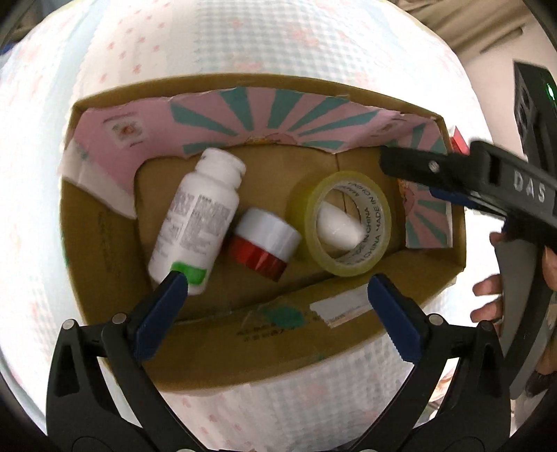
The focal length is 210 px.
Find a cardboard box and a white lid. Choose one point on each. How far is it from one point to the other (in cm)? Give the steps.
Cardboard box: pixel (250, 328), depth ≈ 14.1 cm
White lid: pixel (261, 228), depth ≈ 15.1 cm
Gap in the image plane ≈ 7.5 cm
Depth gap = 15.1 - 14.1 = 1.0 cm
Total distance = sqrt(gap in the image plane^2 + depth gap^2) = sqrt(7.5^2 + 1.0^2) = 7.6 cm
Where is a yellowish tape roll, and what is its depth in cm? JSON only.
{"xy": [372, 204], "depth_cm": 20.1}
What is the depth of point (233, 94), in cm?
11.2
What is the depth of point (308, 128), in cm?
16.9
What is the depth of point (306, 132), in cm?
17.5
